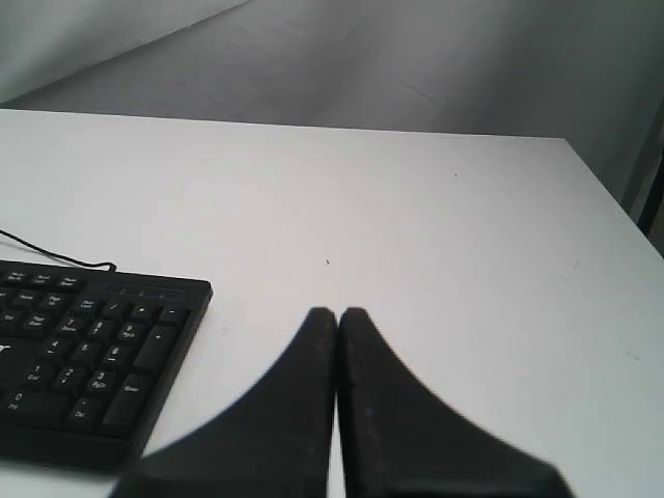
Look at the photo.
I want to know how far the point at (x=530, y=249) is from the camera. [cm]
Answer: 49.2 cm.
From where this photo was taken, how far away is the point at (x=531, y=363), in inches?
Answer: 14.6 in.
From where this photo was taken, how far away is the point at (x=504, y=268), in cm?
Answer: 46.5 cm.
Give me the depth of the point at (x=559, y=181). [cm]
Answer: 62.0 cm.
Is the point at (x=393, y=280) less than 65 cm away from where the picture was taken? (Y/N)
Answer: Y.
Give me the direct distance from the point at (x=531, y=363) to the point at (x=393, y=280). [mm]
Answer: 126 mm.
